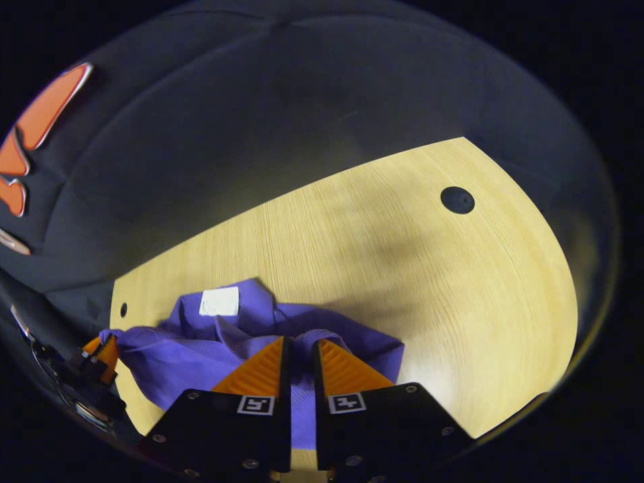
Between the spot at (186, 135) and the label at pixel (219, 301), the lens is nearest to the spot at (186, 135).
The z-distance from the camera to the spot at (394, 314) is 232 mm.
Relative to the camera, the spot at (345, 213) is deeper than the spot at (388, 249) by 50 mm.
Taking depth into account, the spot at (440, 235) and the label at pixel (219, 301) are 345 mm apart.
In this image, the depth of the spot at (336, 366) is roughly 99 mm.
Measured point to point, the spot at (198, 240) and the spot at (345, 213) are 311 mm apart.
